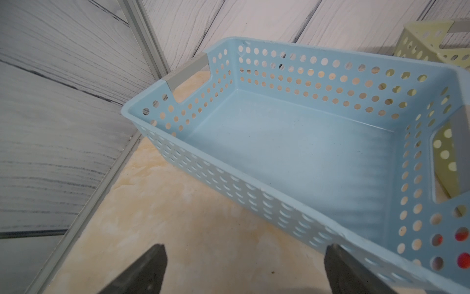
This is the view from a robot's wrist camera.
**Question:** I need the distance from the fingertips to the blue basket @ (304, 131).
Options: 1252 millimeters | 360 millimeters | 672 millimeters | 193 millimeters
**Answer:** 193 millimeters

